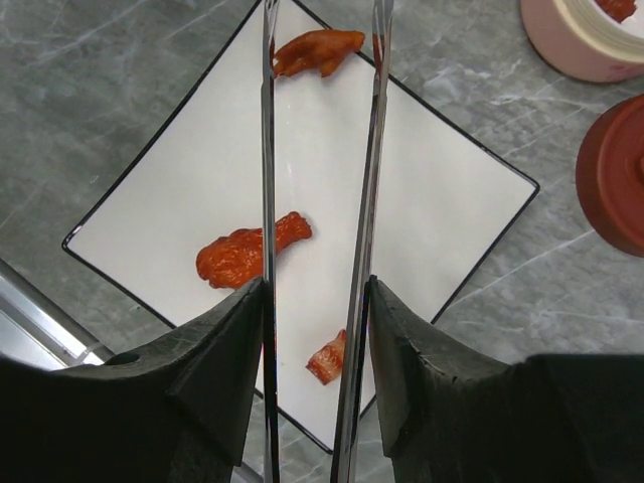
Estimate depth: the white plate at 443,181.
It's about 256 mm away.

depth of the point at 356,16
I'd estimate 272 mm.

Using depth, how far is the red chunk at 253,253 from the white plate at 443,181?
I get 129 mm.

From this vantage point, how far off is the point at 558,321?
274 mm or so.

